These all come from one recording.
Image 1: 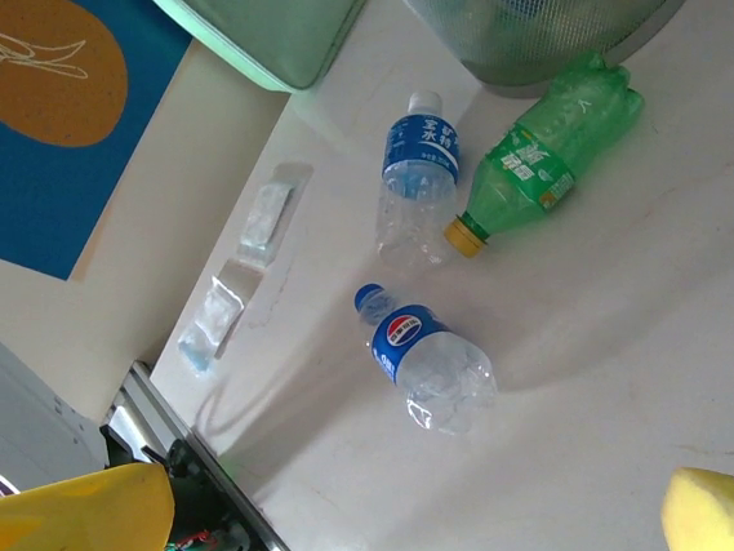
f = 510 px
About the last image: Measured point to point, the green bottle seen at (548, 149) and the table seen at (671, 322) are 0.135 metres apart.
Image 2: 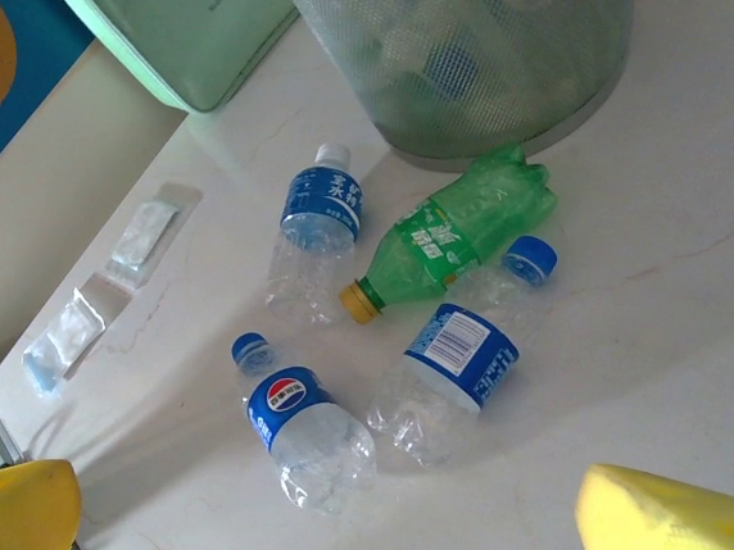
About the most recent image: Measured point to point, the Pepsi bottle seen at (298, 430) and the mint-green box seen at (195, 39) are 0.493 metres apart.
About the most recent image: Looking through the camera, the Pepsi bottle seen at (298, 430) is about 0.309 metres away.
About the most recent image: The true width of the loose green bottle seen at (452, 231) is 0.053 metres.
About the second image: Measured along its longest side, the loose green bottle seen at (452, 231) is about 0.158 metres.
